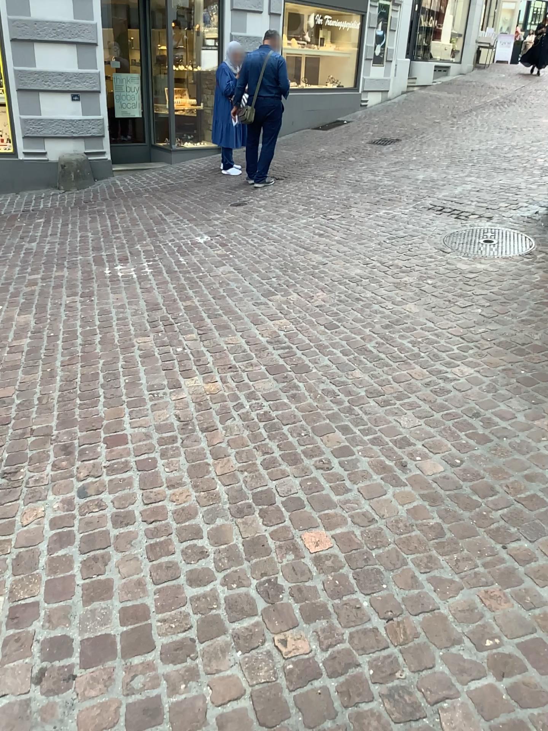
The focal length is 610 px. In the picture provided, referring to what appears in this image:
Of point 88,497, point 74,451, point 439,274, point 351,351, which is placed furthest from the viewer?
point 439,274

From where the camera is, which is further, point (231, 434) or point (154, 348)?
point (154, 348)

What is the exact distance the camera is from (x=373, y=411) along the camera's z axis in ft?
9.05

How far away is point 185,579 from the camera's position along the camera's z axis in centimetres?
189

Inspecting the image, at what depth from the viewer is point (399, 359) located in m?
3.21

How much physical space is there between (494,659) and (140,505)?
126 centimetres

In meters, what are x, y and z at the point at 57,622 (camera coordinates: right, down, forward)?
(-0.63, 0.77, 1.77)

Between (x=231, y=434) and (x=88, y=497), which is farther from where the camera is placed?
(x=231, y=434)

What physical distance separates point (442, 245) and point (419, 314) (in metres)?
1.40

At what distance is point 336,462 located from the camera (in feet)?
7.91

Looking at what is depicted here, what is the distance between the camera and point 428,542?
78.4 inches

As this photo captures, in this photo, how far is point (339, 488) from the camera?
7.43ft

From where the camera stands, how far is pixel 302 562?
6.35 feet

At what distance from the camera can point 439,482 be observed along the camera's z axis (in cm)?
228

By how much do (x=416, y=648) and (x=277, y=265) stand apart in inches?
134

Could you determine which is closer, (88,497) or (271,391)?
(88,497)

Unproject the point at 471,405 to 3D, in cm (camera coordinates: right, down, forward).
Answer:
(91, 22, 278)

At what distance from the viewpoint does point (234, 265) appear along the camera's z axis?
4.73 meters

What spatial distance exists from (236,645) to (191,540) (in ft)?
1.50

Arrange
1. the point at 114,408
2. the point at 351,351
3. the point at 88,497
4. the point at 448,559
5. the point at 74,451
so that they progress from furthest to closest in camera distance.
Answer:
the point at 351,351, the point at 114,408, the point at 74,451, the point at 88,497, the point at 448,559

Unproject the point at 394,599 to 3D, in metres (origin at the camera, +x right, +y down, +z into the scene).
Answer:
(0.35, 0.71, 1.78)

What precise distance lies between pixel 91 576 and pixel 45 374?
1.60 meters

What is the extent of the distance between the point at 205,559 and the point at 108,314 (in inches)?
93.9
